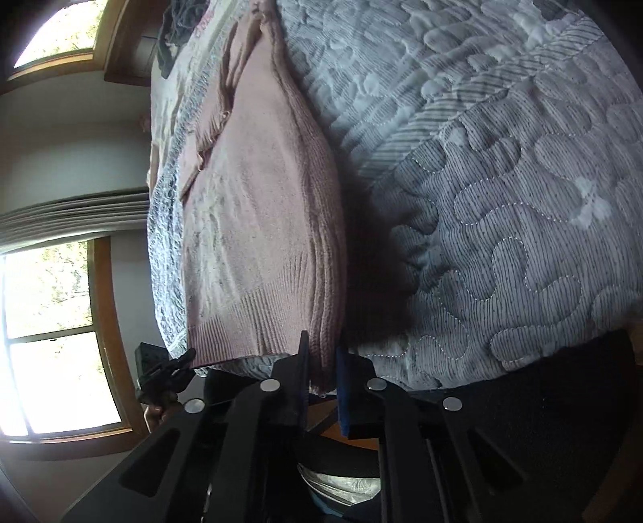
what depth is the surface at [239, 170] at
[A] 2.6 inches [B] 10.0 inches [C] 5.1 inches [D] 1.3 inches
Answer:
[B]
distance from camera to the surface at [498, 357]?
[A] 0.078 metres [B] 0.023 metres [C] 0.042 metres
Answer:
[A]
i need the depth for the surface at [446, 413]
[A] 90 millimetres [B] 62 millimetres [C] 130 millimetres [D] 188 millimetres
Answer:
[B]
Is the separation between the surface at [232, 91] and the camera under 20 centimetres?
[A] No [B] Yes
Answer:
[A]
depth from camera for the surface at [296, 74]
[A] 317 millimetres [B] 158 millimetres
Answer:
[B]
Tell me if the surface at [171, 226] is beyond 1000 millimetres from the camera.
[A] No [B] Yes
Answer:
[A]
